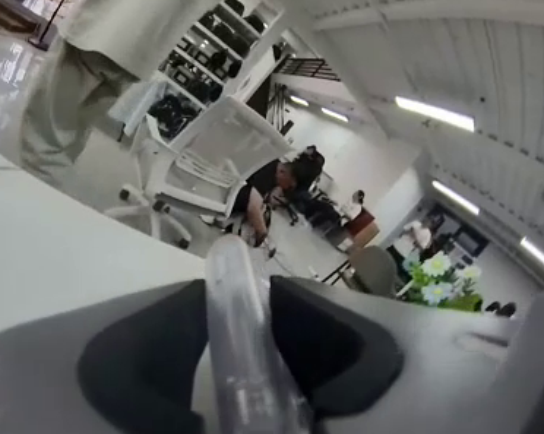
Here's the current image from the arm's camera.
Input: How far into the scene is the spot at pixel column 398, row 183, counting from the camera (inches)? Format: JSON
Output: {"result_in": 177.1}
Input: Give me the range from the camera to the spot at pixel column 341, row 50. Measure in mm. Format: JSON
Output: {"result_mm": 3194}
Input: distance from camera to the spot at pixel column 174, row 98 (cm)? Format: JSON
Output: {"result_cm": 267.1}
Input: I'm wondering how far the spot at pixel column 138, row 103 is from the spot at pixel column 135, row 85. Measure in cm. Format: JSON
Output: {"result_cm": 14.4}
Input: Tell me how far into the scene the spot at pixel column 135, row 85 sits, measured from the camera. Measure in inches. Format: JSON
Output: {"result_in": 50.5}
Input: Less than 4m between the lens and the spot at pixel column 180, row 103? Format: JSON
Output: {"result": true}
